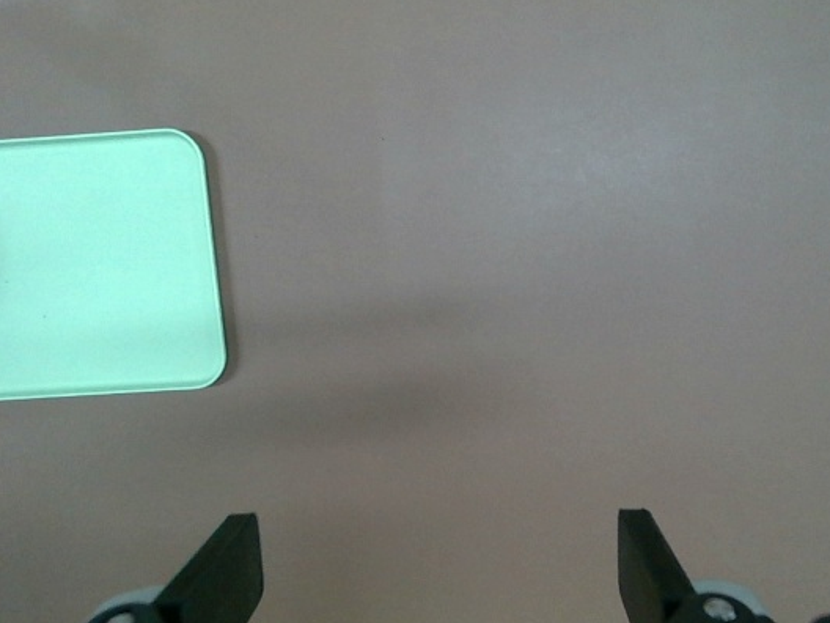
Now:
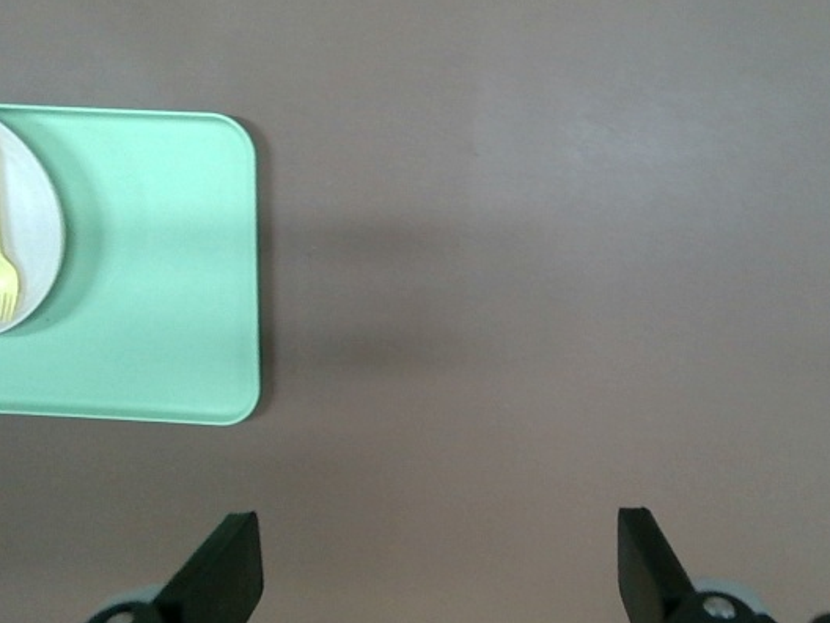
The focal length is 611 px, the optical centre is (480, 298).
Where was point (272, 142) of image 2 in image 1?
[215, 147]
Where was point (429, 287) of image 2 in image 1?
[355, 253]
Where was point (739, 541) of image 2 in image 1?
[645, 447]
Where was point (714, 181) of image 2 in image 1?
[578, 141]
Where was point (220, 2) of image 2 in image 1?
[163, 39]
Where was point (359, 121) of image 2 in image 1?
[284, 123]
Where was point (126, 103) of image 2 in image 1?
[94, 128]
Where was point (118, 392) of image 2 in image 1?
[104, 371]
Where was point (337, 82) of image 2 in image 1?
[263, 93]
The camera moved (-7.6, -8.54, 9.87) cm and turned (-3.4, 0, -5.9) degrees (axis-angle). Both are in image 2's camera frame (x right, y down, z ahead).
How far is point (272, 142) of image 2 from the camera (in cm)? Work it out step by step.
Match in image 1: (215, 147)
Lens distortion: small
With the camera's turn undone = (215, 147) rotated by (3.4, 0, 5.9) degrees = (229, 81)
Parallax in y = 81 - 142 = -61 px
Pixels from centre = 81 - 298 = -217 px
Depth = (focal length * move down - pixels from centre * move ahead) / parallax = (611 * (-8.54) - (-217) * 9.87) / (-61) = (-5217.94 - (-2141.79)) / (-61) = -3076.15 / (-61) = 50.4 cm
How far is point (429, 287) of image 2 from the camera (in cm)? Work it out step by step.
Match in image 1: (355, 253)
Lens distortion: small
With the camera's turn undone = (355, 253) rotated by (3.4, 0, 5.9) degrees = (361, 204)
Parallax in y = 204 - 287 = -83 px
Pixels from centre = 204 - 298 = -94 px
Depth = (focal length * move down - pixels from centre * move ahead) / parallax = (611 * (-8.54) - (-94) * 9.87) / (-83) = (-5217.94 - (-927.78)) / (-83) = -4290.16 / (-83) = 51.7 cm
